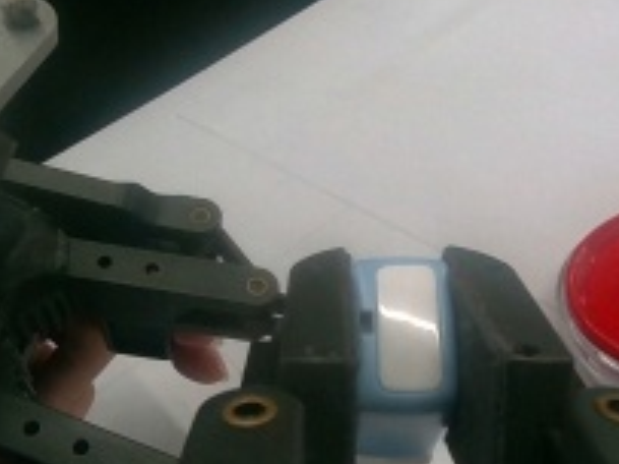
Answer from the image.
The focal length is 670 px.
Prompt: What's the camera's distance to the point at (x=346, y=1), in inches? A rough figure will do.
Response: About 21 inches

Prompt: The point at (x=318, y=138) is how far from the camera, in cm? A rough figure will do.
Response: About 38 centimetres

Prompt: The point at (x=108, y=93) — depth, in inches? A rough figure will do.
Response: About 23 inches

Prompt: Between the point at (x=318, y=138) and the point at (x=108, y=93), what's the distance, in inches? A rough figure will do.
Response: About 11 inches

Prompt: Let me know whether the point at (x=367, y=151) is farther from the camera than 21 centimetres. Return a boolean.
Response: True

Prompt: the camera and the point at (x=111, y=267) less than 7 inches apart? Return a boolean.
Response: True

